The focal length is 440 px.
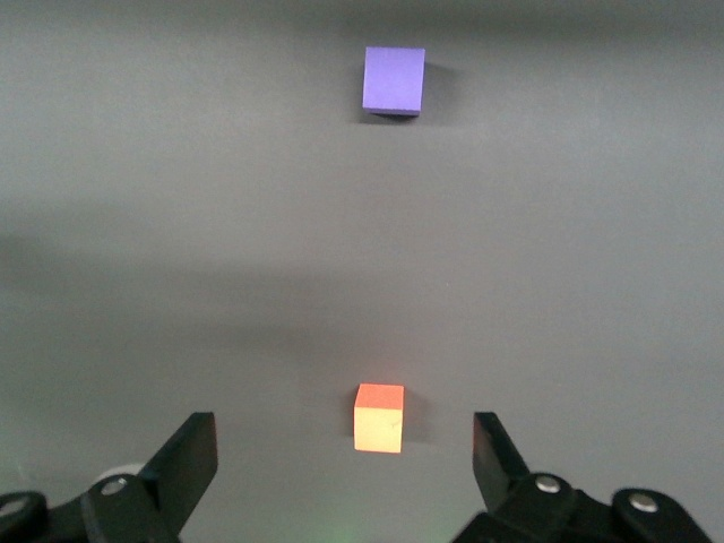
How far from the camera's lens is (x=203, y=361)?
626 millimetres

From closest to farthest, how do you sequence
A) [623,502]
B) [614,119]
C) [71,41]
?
[623,502] < [614,119] < [71,41]

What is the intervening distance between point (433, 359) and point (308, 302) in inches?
7.26

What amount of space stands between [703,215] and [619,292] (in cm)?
12.6

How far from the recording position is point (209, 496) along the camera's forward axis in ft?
2.244

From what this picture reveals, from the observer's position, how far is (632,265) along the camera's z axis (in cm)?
52.9

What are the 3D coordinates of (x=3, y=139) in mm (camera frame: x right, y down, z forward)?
(-481, -178, 579)

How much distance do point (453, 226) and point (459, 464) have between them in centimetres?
34.1

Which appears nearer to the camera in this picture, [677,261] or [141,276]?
[677,261]

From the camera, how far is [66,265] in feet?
2.012

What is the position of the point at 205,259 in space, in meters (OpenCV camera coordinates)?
(-0.215, -0.018, 0.588)

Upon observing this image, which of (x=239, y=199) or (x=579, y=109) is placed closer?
(x=579, y=109)

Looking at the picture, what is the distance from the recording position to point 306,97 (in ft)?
1.722

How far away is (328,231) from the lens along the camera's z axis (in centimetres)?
56.1

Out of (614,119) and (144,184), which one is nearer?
(614,119)

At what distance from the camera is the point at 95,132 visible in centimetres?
56.3

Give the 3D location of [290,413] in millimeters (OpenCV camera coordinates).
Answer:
(-108, 203, 631)

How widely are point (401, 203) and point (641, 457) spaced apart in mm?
475

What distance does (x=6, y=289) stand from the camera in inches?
24.94

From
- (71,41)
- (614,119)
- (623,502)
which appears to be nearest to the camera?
(623,502)

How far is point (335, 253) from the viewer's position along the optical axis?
1.860ft

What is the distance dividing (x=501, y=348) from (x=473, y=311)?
6.4cm

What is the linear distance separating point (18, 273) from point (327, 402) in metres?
0.482
